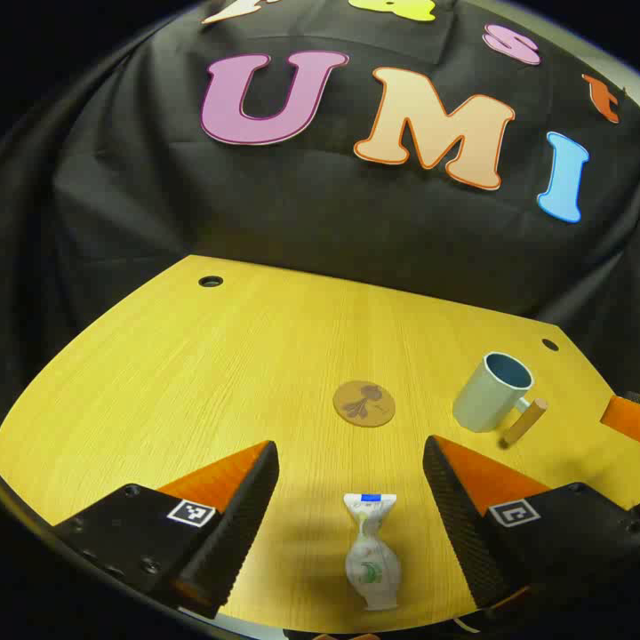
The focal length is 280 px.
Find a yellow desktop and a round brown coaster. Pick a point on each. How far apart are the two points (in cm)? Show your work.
Yellow desktop: pixel (212, 373), depth ≈ 32.6 cm
Round brown coaster: pixel (364, 403), depth ≈ 34.2 cm
Difference in the image plane ≈ 19.7 cm
Depth difference = 34.2 - 32.6 = 1.6 cm
Total distance = √(difference in the image plane² + depth difference²) = √(19.7² + 1.6²) = 19.8 cm
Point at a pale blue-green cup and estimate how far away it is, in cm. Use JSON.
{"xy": [493, 391], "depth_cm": 28.5}
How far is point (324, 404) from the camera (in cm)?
33.1
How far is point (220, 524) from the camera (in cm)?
6.2
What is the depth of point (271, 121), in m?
0.41
